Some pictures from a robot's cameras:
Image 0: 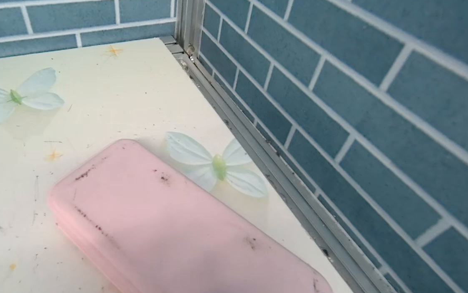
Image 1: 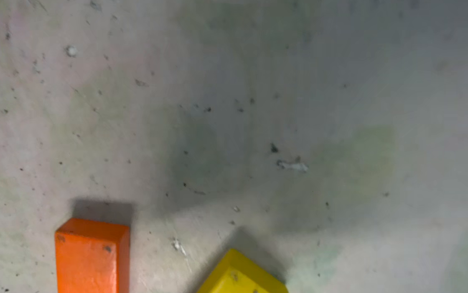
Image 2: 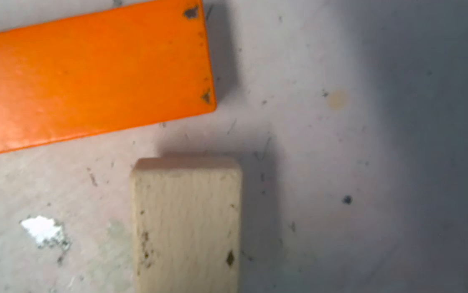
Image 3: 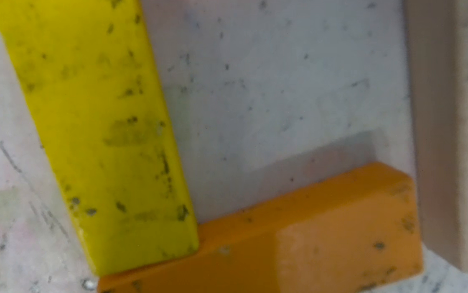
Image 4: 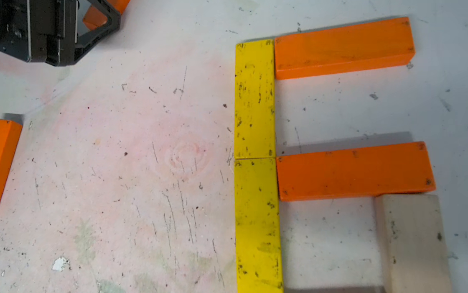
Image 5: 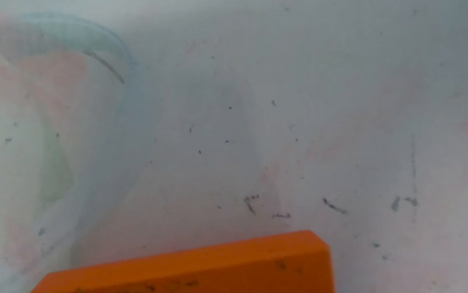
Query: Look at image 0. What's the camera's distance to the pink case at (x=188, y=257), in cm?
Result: About 17.9 centimetres.
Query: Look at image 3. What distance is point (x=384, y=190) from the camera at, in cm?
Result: That's 7.8 centimetres.
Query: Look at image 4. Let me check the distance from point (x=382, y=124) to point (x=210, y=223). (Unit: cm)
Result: It's about 13.9 centimetres.
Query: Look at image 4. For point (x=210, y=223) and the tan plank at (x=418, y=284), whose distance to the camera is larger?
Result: The farther one is point (x=210, y=223).
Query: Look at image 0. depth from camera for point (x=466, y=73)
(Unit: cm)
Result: Somewhere near 20.9 centimetres.
